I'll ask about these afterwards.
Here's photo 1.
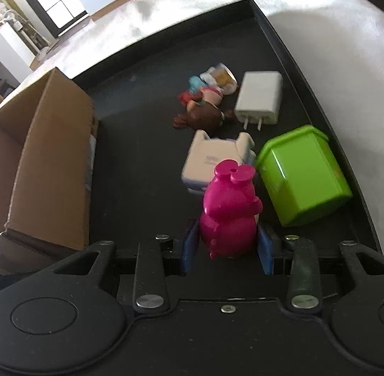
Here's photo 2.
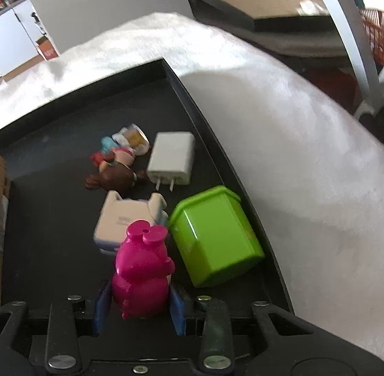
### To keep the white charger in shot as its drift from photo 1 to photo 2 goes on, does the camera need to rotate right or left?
left

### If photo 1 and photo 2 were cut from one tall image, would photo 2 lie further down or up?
up

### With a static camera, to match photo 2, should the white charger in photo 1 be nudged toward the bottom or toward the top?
toward the bottom

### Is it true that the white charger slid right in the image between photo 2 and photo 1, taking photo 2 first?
yes

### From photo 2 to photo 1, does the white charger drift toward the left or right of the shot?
right

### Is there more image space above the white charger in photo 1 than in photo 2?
no

